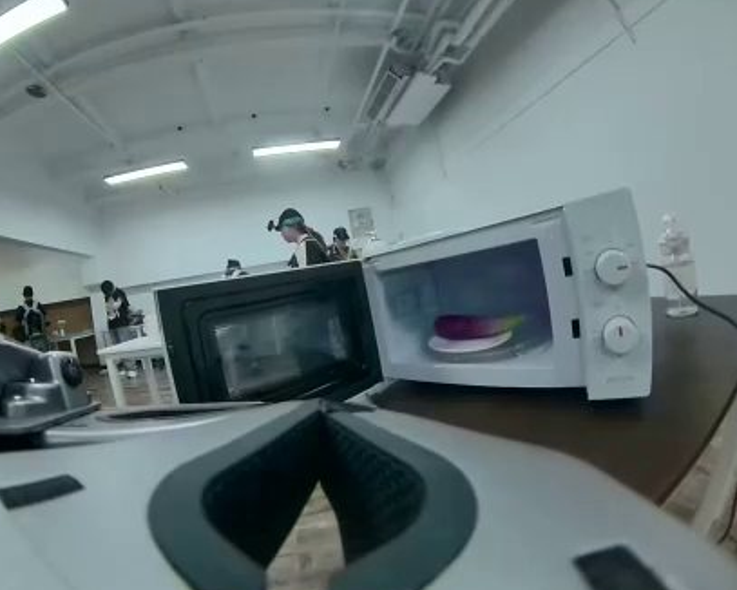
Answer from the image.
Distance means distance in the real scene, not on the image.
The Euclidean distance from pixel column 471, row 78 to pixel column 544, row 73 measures 3.1ft.
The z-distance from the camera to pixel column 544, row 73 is 5.5ft.
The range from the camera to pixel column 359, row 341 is 1.6ft.
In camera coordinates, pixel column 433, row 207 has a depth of 12.5ft.
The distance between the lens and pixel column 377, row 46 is 7.6ft.
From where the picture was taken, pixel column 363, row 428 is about 0.3ft away.
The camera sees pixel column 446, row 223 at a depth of 12.0ft.
